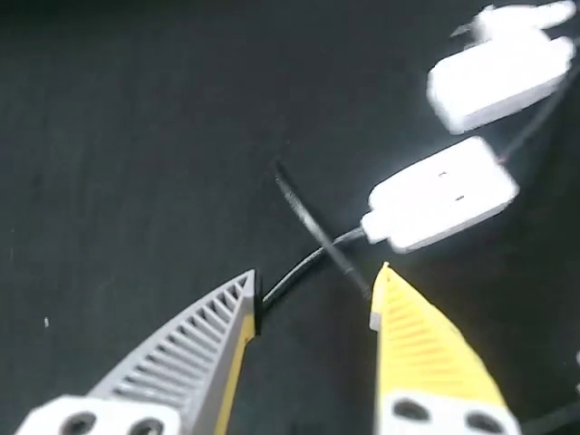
Query: Please tell me the depth of the spot at (x=43, y=80) as seen from the camera.
Result: 245 millimeters.
Query: distance camera the spot at (x=565, y=139)
Result: 183 millimeters.
Query: Next: depth of the spot at (x=113, y=165) minus depth of the spot at (x=400, y=194).
Result: 50 millimeters.
Query: Estimate depth: the spot at (x=474, y=162).
Result: 164 millimeters.
Query: how far the spot at (x=113, y=165) from the spot at (x=43, y=80)
Result: 82 millimeters.
Query: Can you estimate how far the spot at (x=215, y=161) is from the spot at (x=400, y=194)?
Result: 92 millimeters.
Query: Looking at this photo, what's the depth of the spot at (x=215, y=161)?
Result: 206 millimeters.
Query: Estimate the distance from the camera to the spot at (x=388, y=24).
Result: 220 millimeters.
